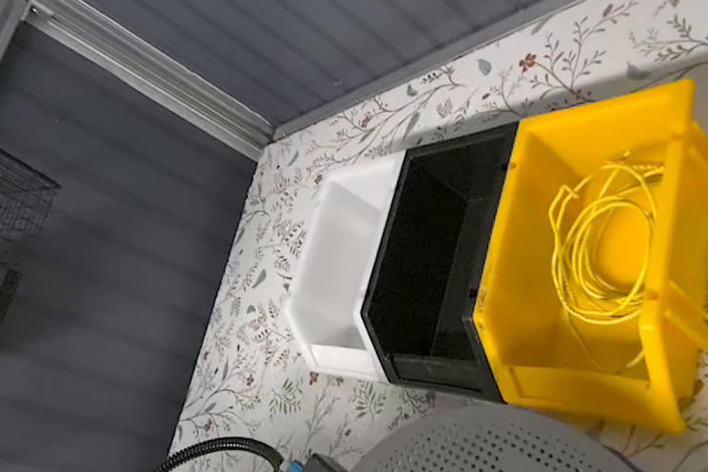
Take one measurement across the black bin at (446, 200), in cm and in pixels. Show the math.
Physical size ≈ 18.4 cm
Edges: (429, 388), (443, 141)
Size in pixels = √((443 − 429)² + (388 − 141)²) = 247 px
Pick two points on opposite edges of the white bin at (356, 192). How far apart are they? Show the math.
Physical size ≈ 18.6 cm
Edges: (332, 374), (349, 167)
Size in pixels = √((349 − 332)² + (374 − 167)²) = 208 px
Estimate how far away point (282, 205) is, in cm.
87.8
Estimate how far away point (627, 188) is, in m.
0.435
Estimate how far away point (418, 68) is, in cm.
74.5
